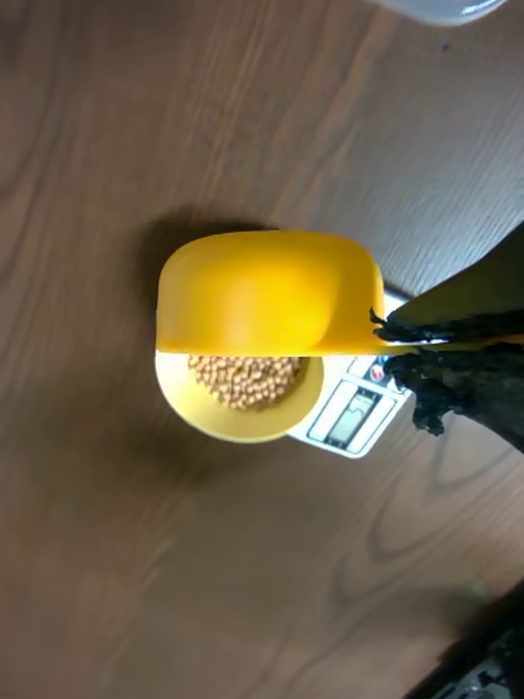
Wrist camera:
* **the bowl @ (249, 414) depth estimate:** 0.368 m
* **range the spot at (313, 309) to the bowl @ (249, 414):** 0.265 m
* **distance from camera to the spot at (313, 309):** 0.111 m
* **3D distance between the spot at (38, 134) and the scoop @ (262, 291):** 0.324 m
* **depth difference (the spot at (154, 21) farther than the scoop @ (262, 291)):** 0.198 m
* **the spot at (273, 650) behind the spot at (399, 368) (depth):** 0.517 m
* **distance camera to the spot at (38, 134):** 0.350 m
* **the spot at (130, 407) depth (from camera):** 0.455 m
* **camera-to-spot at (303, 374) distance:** 0.357 m
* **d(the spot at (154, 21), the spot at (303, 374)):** 0.259 m
